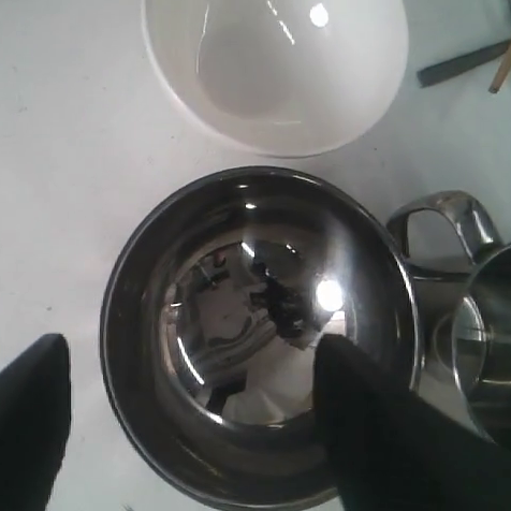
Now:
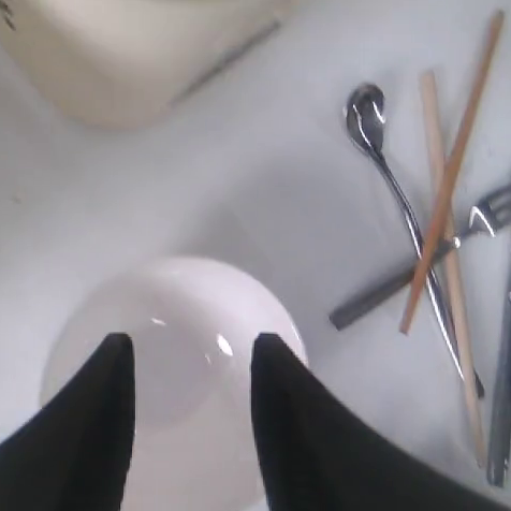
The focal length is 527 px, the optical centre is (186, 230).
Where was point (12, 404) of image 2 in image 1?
[98, 49]
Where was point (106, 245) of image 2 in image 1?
out of view
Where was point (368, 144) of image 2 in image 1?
out of view
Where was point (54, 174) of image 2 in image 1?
out of view
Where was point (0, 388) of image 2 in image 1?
[89, 31]
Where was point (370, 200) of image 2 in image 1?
out of view
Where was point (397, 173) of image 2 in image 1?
out of view
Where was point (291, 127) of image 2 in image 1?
out of view
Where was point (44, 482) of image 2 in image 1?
on the gripper
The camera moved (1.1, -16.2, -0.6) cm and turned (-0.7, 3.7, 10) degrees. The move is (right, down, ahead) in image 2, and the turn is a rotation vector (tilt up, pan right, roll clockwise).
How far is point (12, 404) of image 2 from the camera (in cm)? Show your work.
Match in image 1: (98, 49)
Lens distortion: small
Without the rotation = (98, 49) rotated by (0.7, -3.7, -10) degrees = (31, 60)
Shift in y = 60 - 404 = -344 px
Pixels from centre = 60 - 230 = -170 px
Depth = (focal length · move down - pixels from centre · move ahead) / shift = (527 · (-16.2) - (-170) · (-0.6)) / (-344) = (-8537.4 - 102) / (-344) = -8639.4 / (-344) = 25.1 cm
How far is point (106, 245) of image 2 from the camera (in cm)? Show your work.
Match in image 1: out of view, so can't triangulate
Depth by eye ≈ 27.9 cm
